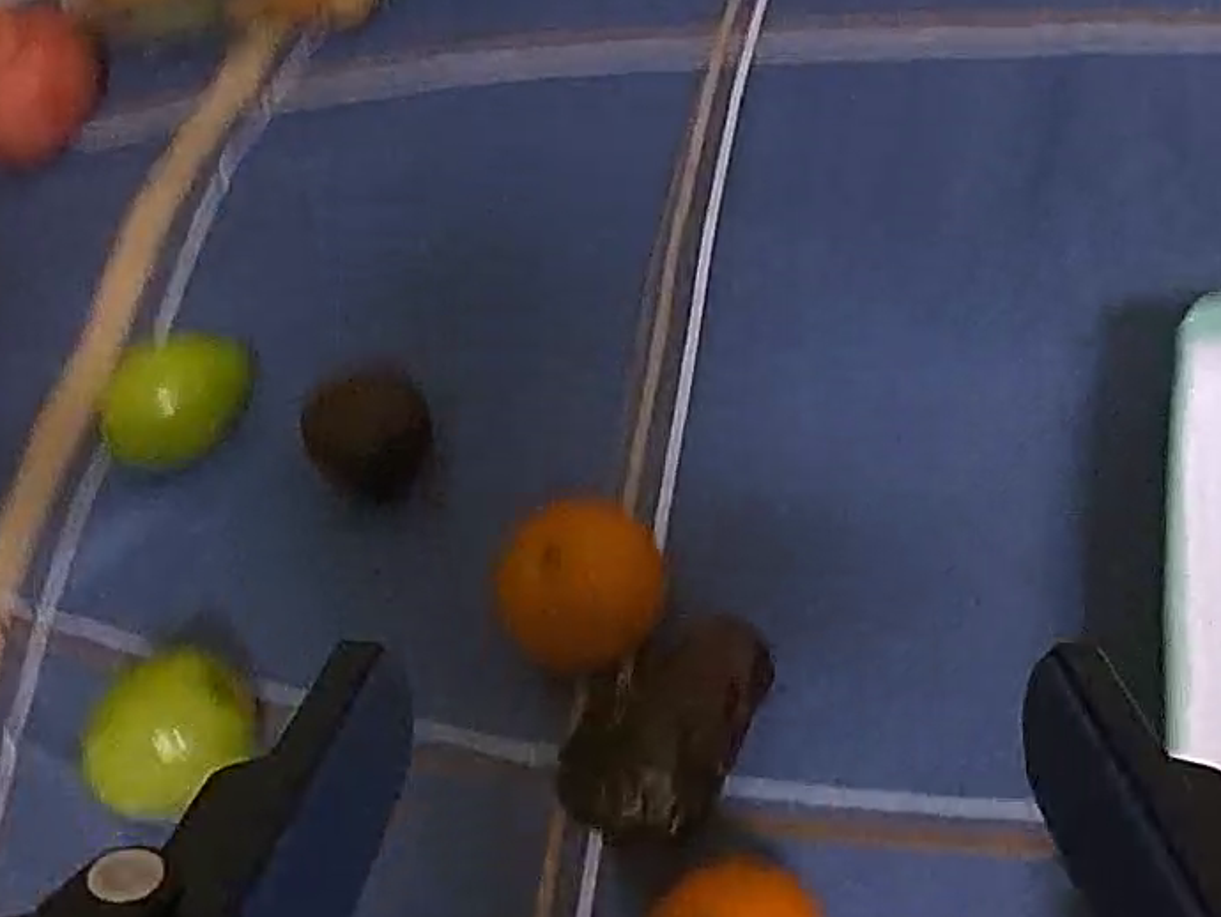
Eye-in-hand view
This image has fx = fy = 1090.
**Is a right pan the correct fix for the dark brown fruit seen at 363,427 being off-centre?**
no

**If someone looked at this image through the back of the sheet, on which side of the orange seen at 581,570 would they see the dark brown fruit seen at 363,427, left or right?**
right

**If the photo is cropped starting at the lower edge, would the dark brown fruit seen at 363,427 be removed before the orange seen at 581,570?**
no

